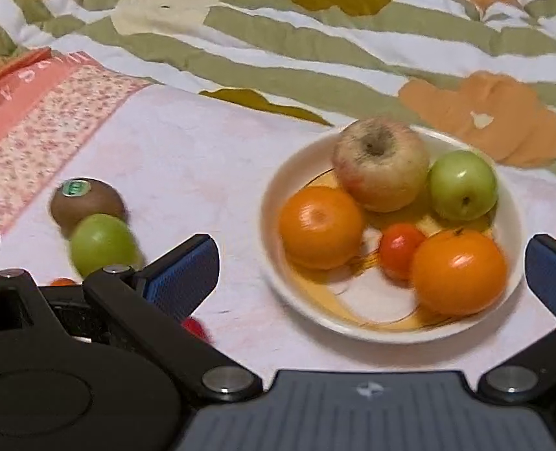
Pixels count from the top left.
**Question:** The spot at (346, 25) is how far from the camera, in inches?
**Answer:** Maybe 34.3 inches.

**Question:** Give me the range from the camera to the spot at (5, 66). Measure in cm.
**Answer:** Approximately 51.4 centimeters.

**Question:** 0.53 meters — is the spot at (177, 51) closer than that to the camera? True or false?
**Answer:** false

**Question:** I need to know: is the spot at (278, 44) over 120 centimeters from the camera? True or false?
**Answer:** false

